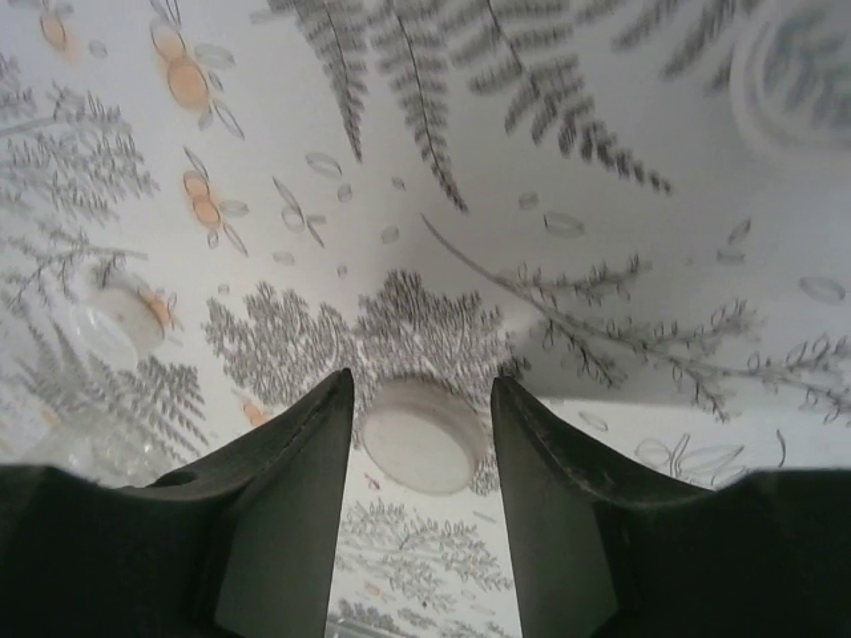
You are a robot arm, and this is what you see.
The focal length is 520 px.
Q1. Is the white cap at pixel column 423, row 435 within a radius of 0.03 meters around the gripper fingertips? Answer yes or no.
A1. Yes.

